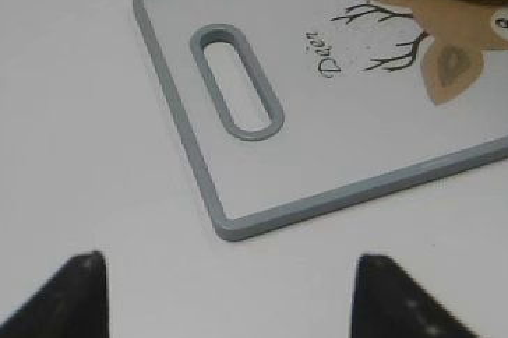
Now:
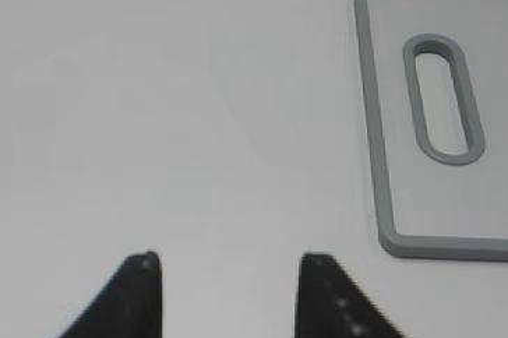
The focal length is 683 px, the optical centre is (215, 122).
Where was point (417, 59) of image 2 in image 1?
[206, 51]
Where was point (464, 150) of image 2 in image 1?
[267, 122]
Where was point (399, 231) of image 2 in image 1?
[229, 217]
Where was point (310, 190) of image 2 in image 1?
[139, 205]
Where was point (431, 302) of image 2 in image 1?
[275, 271]
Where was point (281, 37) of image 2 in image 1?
[71, 64]
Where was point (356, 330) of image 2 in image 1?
on the gripper
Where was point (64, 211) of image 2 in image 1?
out of view
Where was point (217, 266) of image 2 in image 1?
hidden
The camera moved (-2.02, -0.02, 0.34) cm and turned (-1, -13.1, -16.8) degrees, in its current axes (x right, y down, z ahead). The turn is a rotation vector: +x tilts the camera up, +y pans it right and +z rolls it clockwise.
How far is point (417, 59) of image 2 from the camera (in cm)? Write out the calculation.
Match in image 1: (206, 51)
Lens distortion: small
Corrected for the turn = (206, 51) rotated by (1, 13.1, 16.8) degrees = (386, 61)
Parallax in x = 386 - 417 = -31 px
Pixels from centre = 386 - 215 = 171 px
Depth = (focal length * move right - pixels from centre * move ahead) / parallax = (683 * (-2.02) - 171 * 0.34) / (-31) = (-1379.66 - 58.14) / (-31) = -1437.8 / (-31) = 46.4 cm
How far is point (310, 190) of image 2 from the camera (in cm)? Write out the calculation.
Match in image 1: (139, 205)
Lens distortion: small
Corrected for the turn = (139, 205) rotated by (1, 13.1, 16.8) degrees = (275, 190)
Parallax in x = 275 - 310 = -35 px
Pixels from centre = 275 - 215 = 60 px
Depth = (focal length * move right - pixels from centre * move ahead) / parallax = (683 * (-2.02) - 60 * 0.34) / (-35) = (-1379.66 - 20.4) / (-35) = -1400.06 / (-35) = 40.0 cm
